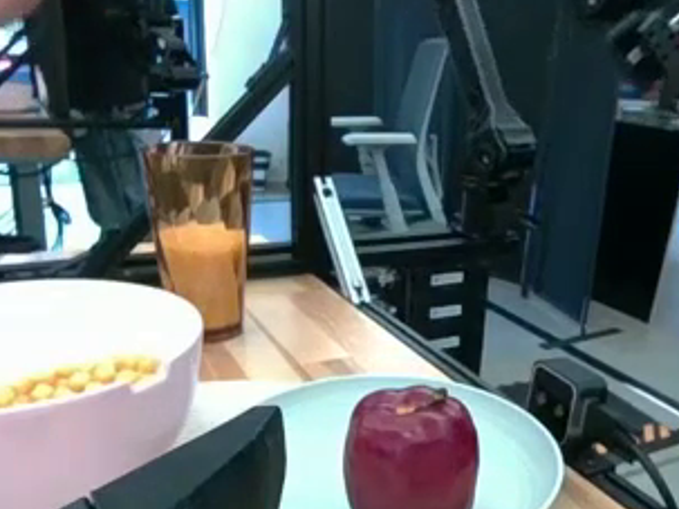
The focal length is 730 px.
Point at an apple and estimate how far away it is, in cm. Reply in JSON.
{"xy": [411, 447], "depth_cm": 32.5}
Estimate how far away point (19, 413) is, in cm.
30.3
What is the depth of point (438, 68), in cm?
338.8
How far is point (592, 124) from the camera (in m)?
3.25
